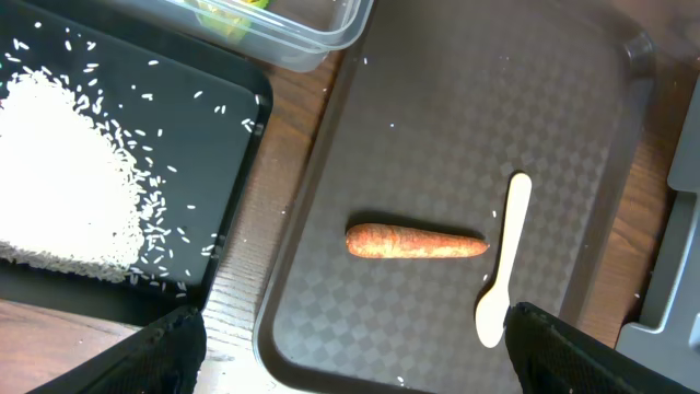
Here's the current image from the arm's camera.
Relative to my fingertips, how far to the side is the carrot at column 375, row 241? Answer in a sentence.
In the left-right direction, the carrot at column 375, row 241 is displaced from the claw by 0.019 meters right.

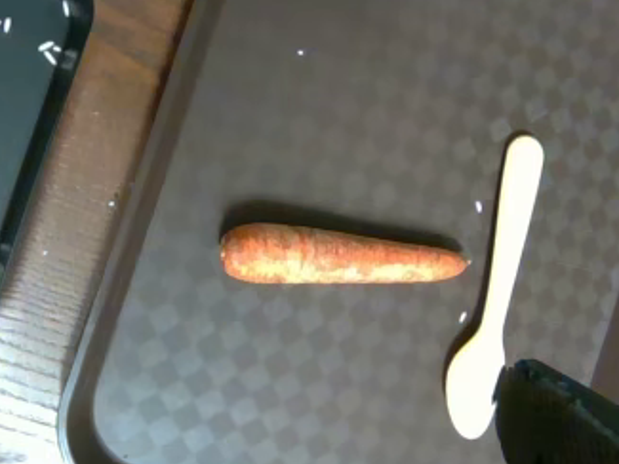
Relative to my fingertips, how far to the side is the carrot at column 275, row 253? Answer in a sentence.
In the left-right direction, the carrot at column 275, row 253 is displaced from the claw by 0.021 meters right.

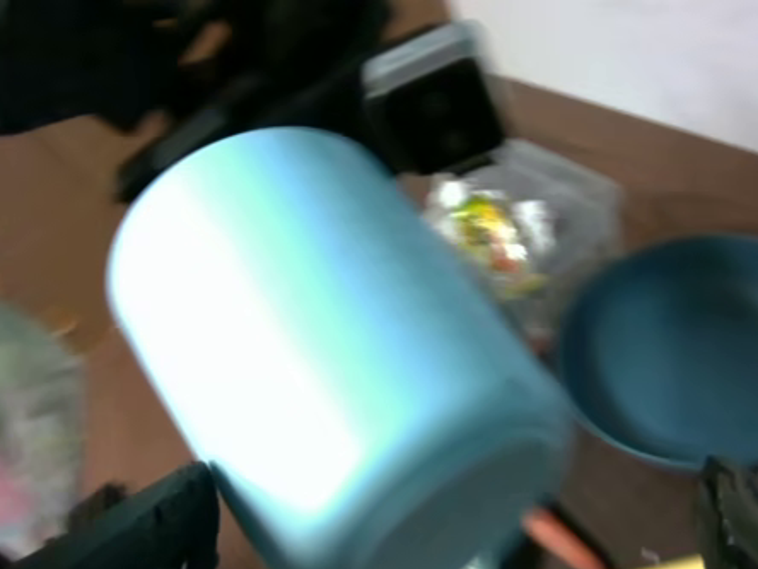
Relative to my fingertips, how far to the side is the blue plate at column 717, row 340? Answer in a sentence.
In the left-right direction, the blue plate at column 717, row 340 is displaced from the claw by 0.213 meters right.

